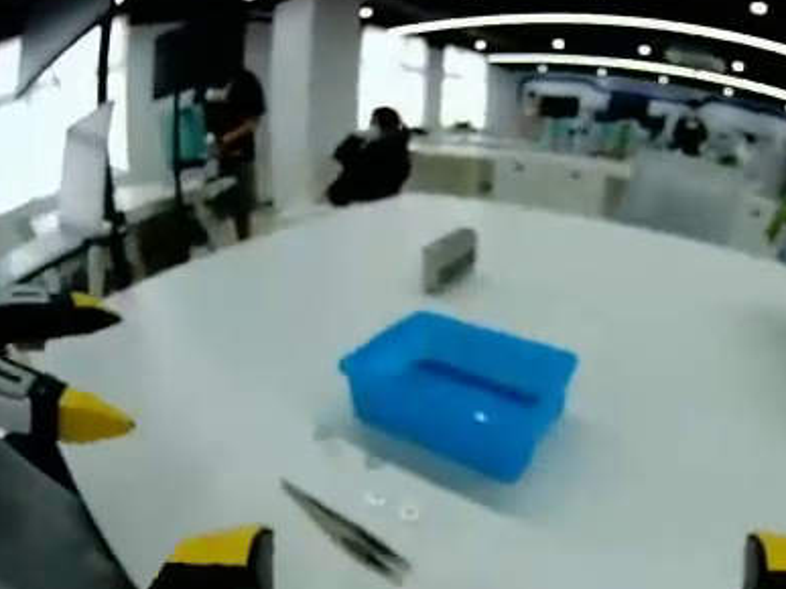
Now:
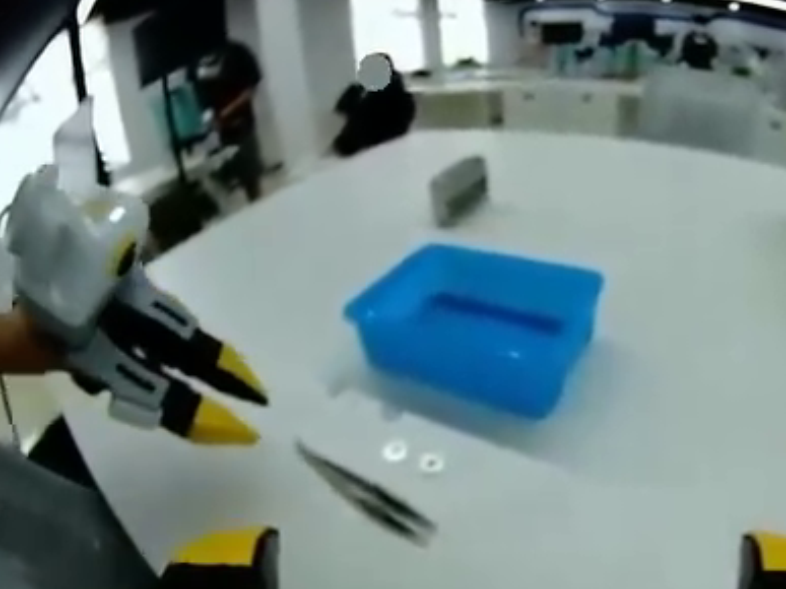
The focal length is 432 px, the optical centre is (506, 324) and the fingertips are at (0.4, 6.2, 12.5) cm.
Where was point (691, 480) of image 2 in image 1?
[648, 545]
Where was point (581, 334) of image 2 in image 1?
[554, 408]
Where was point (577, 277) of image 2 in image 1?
[554, 356]
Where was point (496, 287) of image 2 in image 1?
[479, 358]
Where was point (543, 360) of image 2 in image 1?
[517, 429]
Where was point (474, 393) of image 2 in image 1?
[451, 452]
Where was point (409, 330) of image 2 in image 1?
[395, 387]
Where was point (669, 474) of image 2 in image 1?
[627, 538]
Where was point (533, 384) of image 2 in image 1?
[506, 451]
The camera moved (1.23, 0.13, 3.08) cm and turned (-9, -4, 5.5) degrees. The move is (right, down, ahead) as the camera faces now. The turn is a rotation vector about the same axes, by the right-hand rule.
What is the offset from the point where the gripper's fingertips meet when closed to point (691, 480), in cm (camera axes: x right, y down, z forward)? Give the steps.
In image 1: (648, 545)
Lens distortion: too large to triangulate
Estimated depth ≈ 23.5 cm
Right of the camera ≈ 11.4 cm
Down from the camera ≈ 9.6 cm
Offset = (right, down, depth) - fingertips = (11.4, 9.6, 23.5) - (0.4, 6.2, 12.5) = (11.0, 3.4, 11.0) cm
Would the fingertips close on that exact spot? no
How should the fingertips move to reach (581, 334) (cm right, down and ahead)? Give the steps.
In image 1: (554, 408)
Lens distortion: small
With the camera's turn undone = (554, 408) rotated by (9, 4, -5.5) degrees = (588, 333)
Parallax in x = 588 - 581 = 7 px, too small to triangulate
Estimated depth ≈ 29.4 cm
Right of the camera = (x - centre x) · depth / focal length = (581 - 506) · 29.4 / 432 = 5.1 cm
Down from the camera = (y - centre y) · depth / focal length = (334 - 324) · 29.4 / 432 = 0.7 cm
Offset = (right, down, depth) - fingertips = (5.1, 0.7, 29.4) - (0.4, 6.2, 12.5) = (4.7, -5.5, 16.9) cm
Would the fingertips close on that exact spot? no
